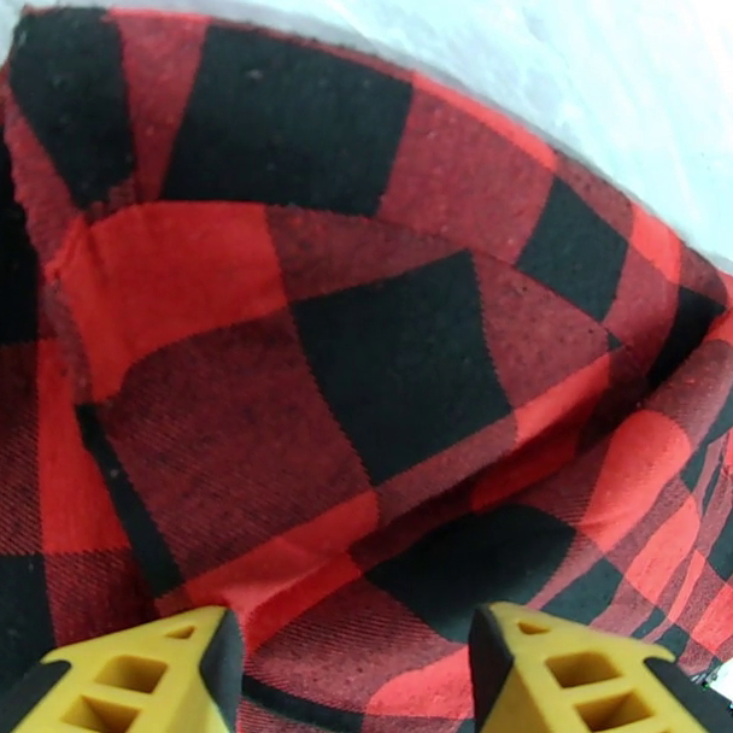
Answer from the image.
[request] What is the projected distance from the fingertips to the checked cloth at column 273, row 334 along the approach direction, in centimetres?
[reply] ~2.5 centimeters
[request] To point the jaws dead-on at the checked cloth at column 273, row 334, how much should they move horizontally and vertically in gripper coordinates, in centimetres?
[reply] left by 1.7 centimeters and up by 5.0 centimeters
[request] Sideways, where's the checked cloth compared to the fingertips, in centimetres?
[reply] left by 1.7 centimeters
